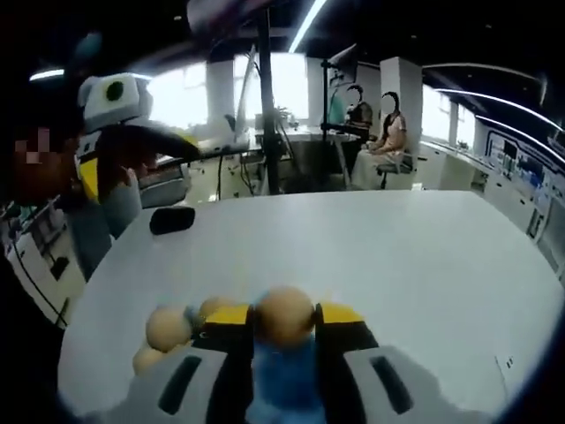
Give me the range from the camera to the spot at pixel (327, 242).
The depth of the spot at pixel (327, 242) is 272 mm.
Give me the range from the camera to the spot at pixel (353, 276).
The depth of the spot at pixel (353, 276) is 210 mm.
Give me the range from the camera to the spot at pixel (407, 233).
The depth of the spot at pixel (407, 233) is 279 mm.
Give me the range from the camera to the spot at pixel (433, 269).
The depth of the spot at pixel (433, 269) is 199 mm.
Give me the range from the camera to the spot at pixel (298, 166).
The depth of the spot at pixel (298, 166) is 2168 mm.
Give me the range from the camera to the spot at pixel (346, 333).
The depth of the spot at pixel (346, 333) is 70 mm.
